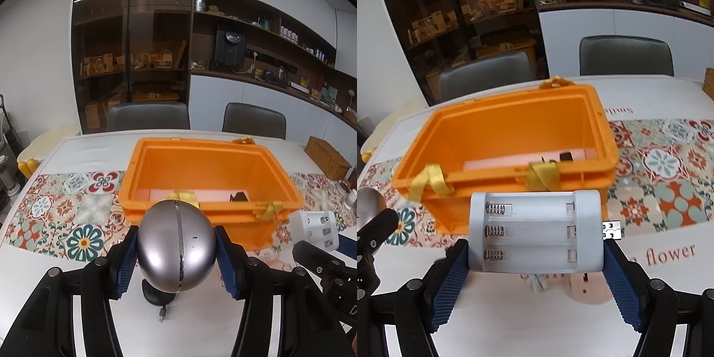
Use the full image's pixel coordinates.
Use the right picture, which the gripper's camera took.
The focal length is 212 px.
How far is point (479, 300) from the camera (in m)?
0.270
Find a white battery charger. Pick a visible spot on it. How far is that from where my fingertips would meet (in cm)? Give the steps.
Where the fingertips would meet: pixel (537, 245), depth: about 12.9 cm
White battery charger: pixel (536, 232), depth: about 11.5 cm
Ahead = object depth - fingertip depth = 11.5 - 12.9 = -1.4 cm
Right of the fingertips: about -0.1 cm
Down from the fingertips: about -1.1 cm
Straight-line distance = sqrt(ahead^2 + right^2 + down^2) = sqrt((-1.4)^2 + (-0.1)^2 + (-1.1)^2) = 1.8 cm
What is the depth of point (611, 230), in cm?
12.5
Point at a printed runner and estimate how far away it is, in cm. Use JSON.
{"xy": [686, 170], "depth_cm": 34.3}
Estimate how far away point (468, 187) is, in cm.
24.5
